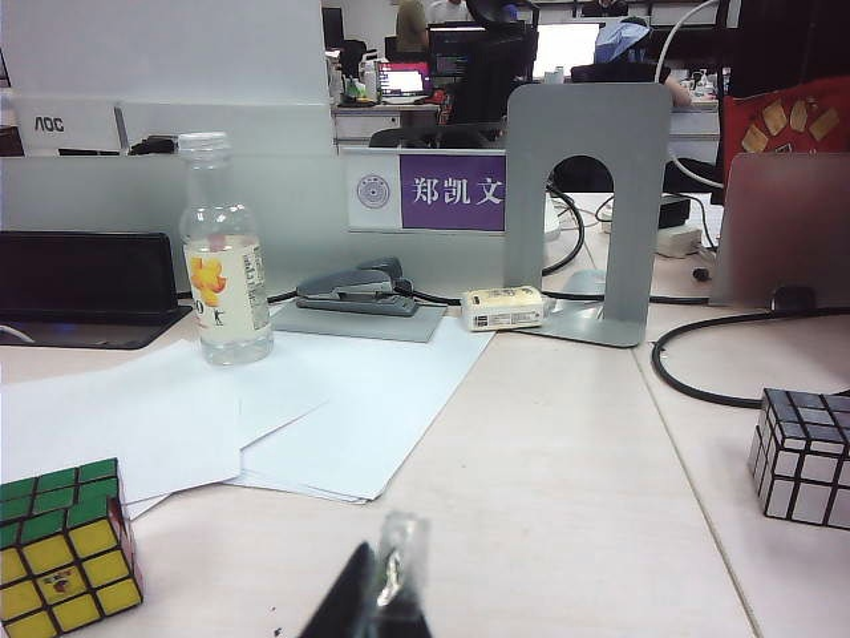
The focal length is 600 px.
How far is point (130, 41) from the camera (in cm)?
80.3
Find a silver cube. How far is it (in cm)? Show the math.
Location: (804, 456)
Edge pixels: (799, 391), (799, 523)
Apparent span = 523 - 391 = 132 px
Physical span ≈ 7.9 cm
Depth = focal length · physical span / apparent span = 600 · 7.9 / 132 = 35.9 cm
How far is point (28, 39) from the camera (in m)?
0.863
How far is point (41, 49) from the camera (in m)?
0.861
